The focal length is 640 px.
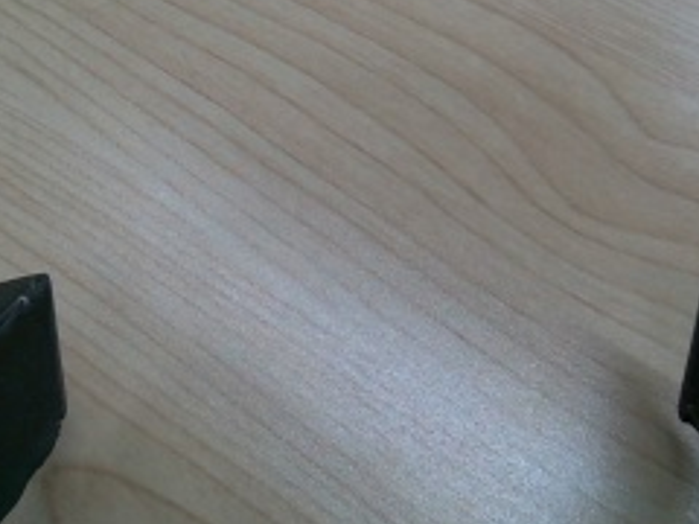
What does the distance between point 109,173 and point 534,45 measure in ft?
0.320

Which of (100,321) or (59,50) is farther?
(59,50)

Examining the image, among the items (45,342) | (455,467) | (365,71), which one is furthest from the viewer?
(365,71)

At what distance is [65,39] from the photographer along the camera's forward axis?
146 mm

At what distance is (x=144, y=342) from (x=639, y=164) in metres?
0.102

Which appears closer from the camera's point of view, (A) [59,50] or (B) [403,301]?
(B) [403,301]

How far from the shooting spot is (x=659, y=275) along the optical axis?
0.386 feet

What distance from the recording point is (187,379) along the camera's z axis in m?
0.108

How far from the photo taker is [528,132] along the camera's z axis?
0.435ft

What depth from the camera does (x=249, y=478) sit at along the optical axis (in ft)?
0.330

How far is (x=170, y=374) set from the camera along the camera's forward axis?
0.108 meters

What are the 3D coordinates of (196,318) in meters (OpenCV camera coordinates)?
(-0.028, 0.010, 0.113)

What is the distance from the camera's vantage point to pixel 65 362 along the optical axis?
109mm

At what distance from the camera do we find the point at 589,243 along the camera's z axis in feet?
0.396

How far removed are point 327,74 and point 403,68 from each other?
0.055 feet

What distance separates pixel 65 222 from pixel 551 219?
3.74 inches

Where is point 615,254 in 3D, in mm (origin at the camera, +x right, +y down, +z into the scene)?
(49, -1, 120)

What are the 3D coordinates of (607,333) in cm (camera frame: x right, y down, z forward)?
(4.5, 1.2, 11.2)

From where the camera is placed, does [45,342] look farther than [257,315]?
No

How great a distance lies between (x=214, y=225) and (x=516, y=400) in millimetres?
64

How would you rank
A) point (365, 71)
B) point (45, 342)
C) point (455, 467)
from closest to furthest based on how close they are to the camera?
1. point (45, 342)
2. point (455, 467)
3. point (365, 71)

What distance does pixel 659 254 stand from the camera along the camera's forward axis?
12.0 centimetres

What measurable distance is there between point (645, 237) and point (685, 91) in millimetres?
39
